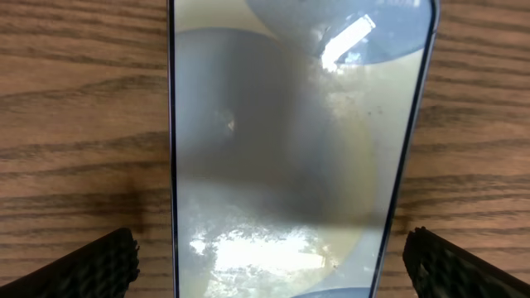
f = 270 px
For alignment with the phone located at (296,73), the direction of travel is right.
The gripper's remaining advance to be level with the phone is 18 mm.
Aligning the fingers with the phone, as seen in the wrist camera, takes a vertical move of 56 mm up.
